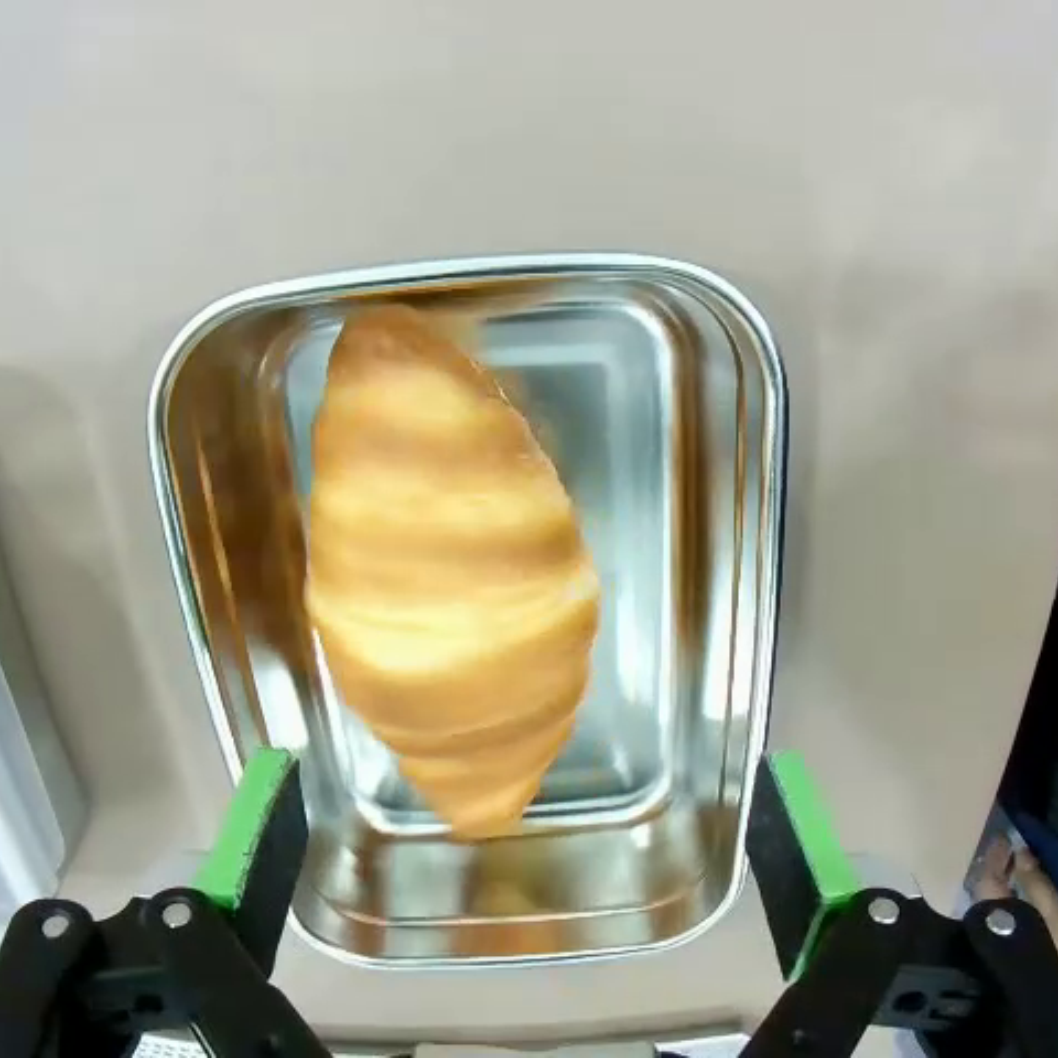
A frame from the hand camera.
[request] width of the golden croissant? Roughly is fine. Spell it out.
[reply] sixty-five millimetres
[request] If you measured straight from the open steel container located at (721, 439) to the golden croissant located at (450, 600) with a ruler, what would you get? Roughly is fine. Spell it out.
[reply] seventy-one millimetres
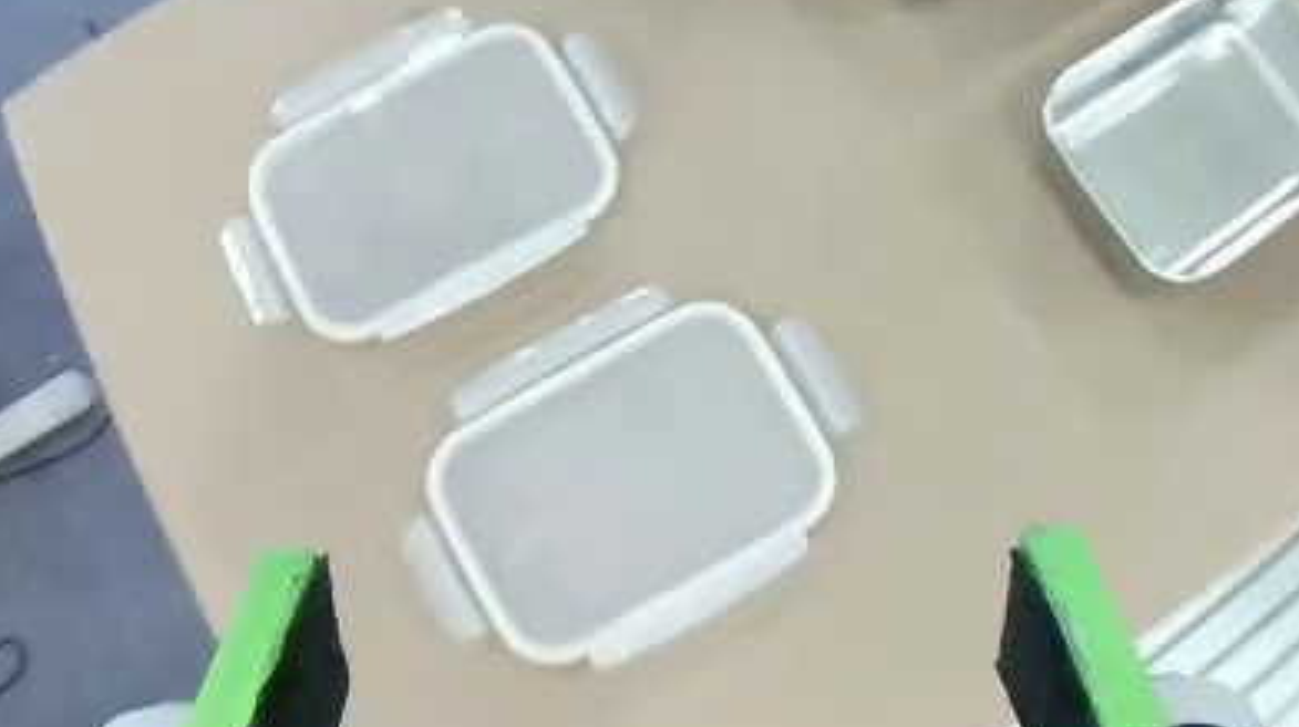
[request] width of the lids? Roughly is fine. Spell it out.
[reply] one hundred sixty millimetres
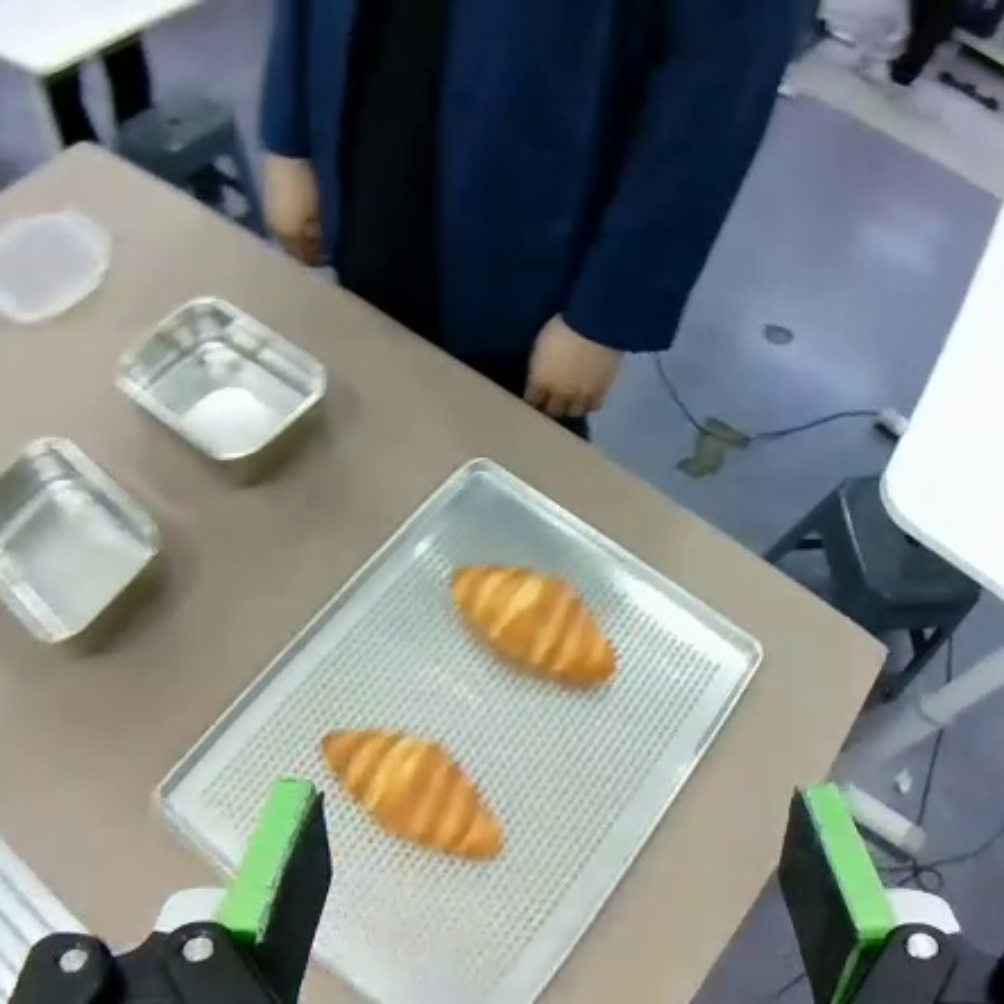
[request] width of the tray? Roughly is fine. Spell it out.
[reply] three hundred eleven millimetres
